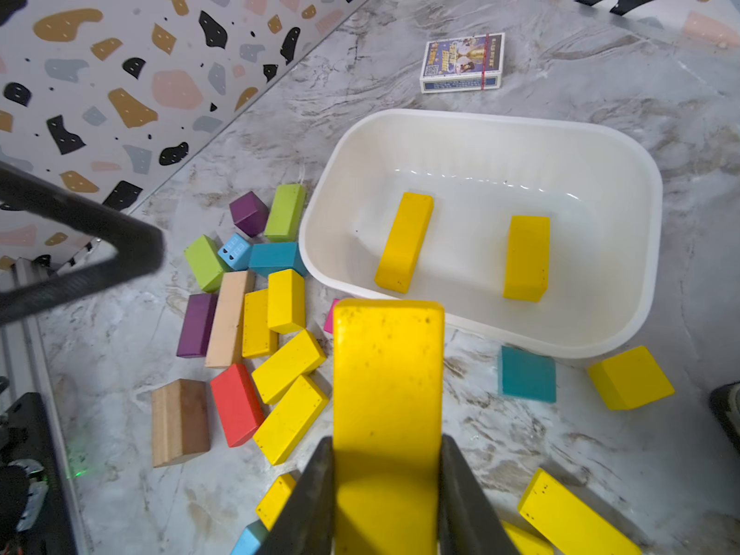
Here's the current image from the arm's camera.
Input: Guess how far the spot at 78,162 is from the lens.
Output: about 43.8 centimeters
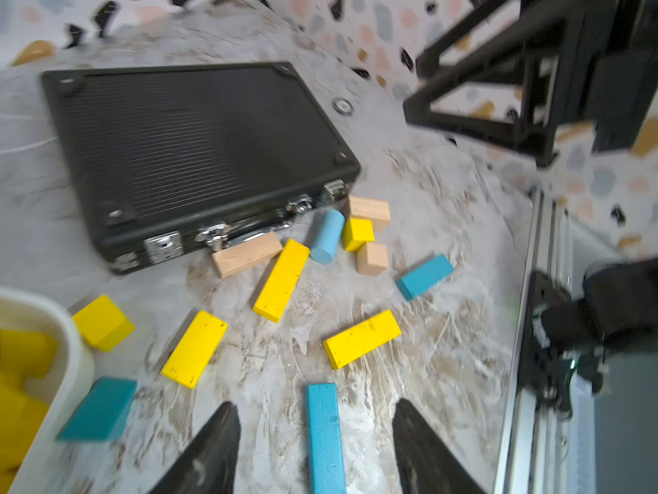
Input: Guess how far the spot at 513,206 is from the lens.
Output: about 53.3 centimeters
